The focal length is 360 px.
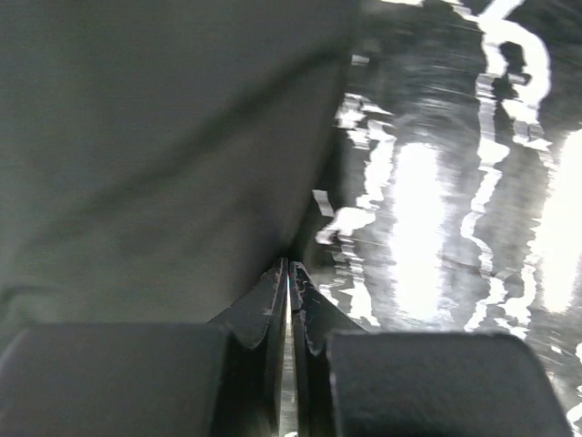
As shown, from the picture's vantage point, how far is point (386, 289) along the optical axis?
15.1 centimetres

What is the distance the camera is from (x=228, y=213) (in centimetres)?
14.3

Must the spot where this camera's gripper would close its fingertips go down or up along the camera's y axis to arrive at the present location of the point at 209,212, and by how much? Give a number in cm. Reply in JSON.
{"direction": "up", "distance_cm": 2.3}

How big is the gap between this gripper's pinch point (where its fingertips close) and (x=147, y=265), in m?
0.061

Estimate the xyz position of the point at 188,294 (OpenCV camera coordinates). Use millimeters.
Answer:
(-46, 32, 158)

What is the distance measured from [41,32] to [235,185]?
0.279ft

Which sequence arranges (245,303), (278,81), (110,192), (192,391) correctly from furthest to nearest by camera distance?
(110,192)
(278,81)
(245,303)
(192,391)

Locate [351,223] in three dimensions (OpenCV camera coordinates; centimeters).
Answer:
(2.4, 0.1, 14.1)

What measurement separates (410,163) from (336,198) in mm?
30

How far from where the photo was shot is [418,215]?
13.7 centimetres

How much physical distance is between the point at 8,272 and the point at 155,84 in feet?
0.373

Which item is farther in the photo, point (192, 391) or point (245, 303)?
point (245, 303)

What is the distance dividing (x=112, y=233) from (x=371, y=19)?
0.129m

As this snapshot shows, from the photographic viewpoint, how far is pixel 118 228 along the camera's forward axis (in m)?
0.148

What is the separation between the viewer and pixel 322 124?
128mm

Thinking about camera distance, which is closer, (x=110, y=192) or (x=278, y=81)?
(x=278, y=81)

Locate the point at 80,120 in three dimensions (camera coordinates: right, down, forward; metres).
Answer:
(-0.080, -0.038, 0.132)

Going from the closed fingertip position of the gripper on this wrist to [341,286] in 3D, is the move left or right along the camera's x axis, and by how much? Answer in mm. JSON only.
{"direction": "right", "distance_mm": 23}

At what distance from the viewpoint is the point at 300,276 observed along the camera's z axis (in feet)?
0.389

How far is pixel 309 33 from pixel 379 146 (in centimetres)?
4.5

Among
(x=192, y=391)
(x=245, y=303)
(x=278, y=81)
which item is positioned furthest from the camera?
(x=278, y=81)

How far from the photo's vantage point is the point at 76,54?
0.404 feet

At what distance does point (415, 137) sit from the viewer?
0.126 metres

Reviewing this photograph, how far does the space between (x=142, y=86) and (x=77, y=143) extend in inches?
1.40

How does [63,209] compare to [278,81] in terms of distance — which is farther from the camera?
[63,209]

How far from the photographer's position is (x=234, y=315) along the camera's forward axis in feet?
0.279

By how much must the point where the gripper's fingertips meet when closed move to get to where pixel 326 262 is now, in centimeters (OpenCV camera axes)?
(1.6, -0.2, 0.0)
